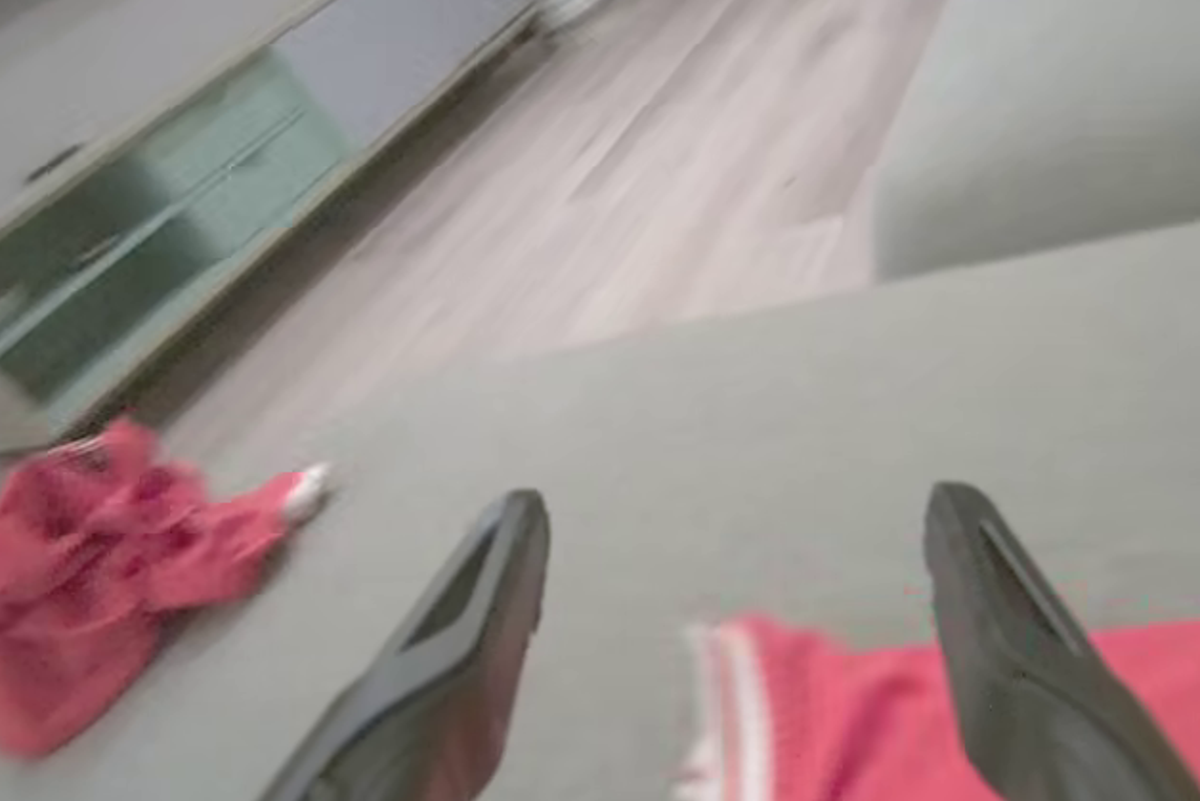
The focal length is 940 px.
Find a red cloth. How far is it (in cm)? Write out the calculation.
Location: (104, 543)
Edges: (18, 467), (159, 635)
Size in pixels = √((159 − 18)² + (635 − 467)²) = 219 px
Physical size ≈ 10.7 cm
Depth = focal length × physical size ÷ size in pixels = 940 × 10.7 ÷ 219 = 45.9 cm
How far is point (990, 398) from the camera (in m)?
0.330
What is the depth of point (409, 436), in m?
0.547
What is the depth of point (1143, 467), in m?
0.275
